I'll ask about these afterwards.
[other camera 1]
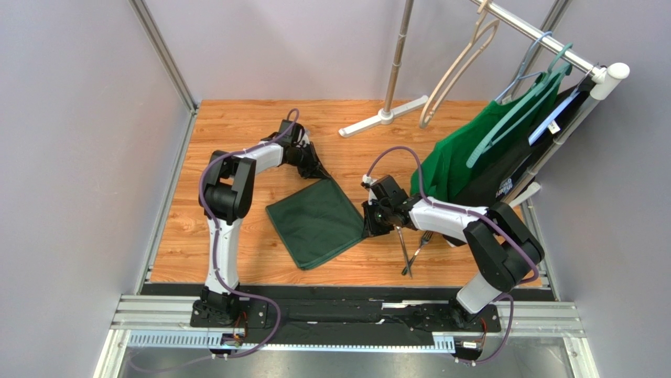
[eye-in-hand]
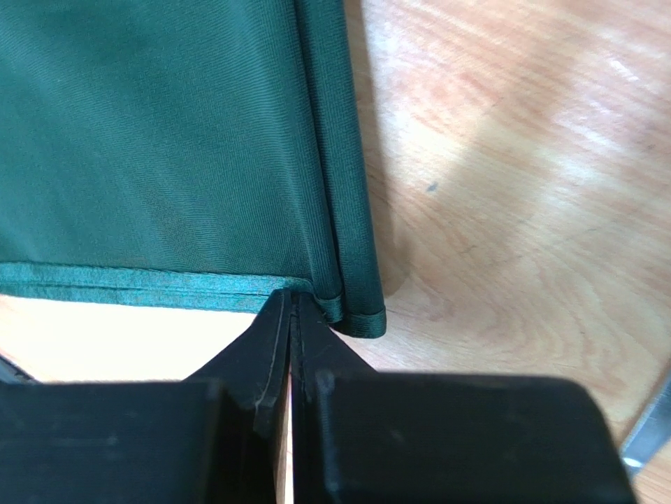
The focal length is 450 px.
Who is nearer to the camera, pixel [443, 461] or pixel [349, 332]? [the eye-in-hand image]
pixel [443, 461]
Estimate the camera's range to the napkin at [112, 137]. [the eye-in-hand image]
147 millimetres
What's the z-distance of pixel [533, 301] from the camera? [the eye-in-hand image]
129 millimetres
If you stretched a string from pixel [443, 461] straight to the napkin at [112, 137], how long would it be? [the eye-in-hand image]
153 millimetres
